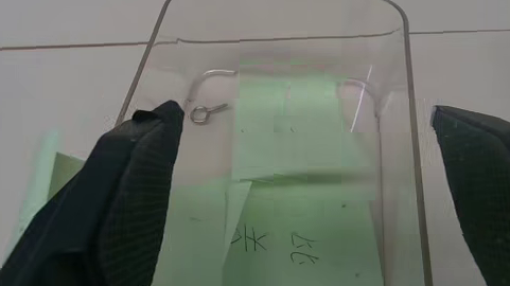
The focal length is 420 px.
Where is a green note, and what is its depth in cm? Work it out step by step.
Location: (302, 258)
Edges: (229, 252), (376, 248)
Size in the image = √((376 - 229)² + (252 - 248)²) = 147 px
True size ≈ 5.7 cm
Depth = focal length × true size / size in the image = 420 × 5.7 / 147 = 16.3 cm
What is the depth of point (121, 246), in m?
0.06
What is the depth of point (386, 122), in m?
0.20
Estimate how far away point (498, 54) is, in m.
0.22
